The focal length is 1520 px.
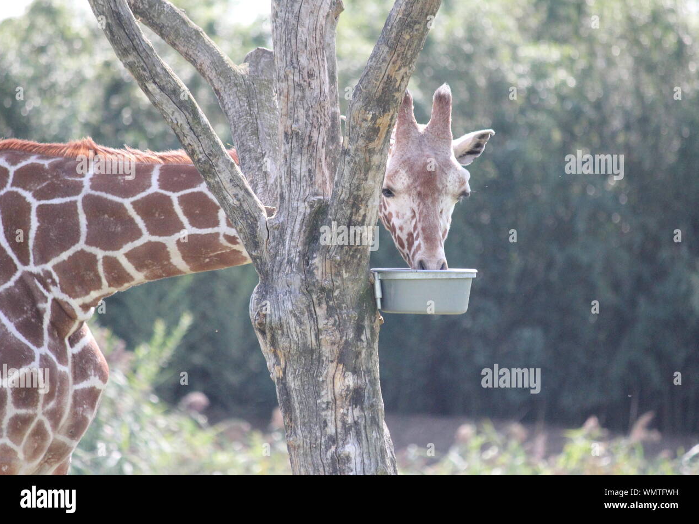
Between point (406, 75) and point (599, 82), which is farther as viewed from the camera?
point (599, 82)

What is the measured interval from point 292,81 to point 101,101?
49.9 feet

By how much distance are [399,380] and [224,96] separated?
512 inches

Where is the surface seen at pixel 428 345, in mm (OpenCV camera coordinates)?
(1018, 1063, 19422)

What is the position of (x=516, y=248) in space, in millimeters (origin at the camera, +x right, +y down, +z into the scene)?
(2109, -177, 19204)

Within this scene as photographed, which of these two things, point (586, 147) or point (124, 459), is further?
point (586, 147)

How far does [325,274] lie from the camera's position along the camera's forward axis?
5.01 meters

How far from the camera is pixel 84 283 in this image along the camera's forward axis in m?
6.90

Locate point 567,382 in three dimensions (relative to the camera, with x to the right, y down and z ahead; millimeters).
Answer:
(2627, 1455, 18266)

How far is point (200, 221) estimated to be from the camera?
22.5 feet

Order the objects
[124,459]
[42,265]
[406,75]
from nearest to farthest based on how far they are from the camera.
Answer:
[406,75]
[42,265]
[124,459]

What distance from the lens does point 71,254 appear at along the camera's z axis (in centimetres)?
685

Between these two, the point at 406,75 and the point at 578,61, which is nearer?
the point at 406,75

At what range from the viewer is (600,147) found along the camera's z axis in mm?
18891

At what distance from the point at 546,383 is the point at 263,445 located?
7.73m

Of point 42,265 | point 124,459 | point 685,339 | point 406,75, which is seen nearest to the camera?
point 406,75

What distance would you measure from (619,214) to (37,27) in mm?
8677

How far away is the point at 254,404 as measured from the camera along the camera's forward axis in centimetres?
1980

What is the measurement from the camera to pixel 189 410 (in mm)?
17172

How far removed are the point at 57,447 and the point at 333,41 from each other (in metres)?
2.43

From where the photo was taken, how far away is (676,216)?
17.8 metres

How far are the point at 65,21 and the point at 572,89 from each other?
780cm
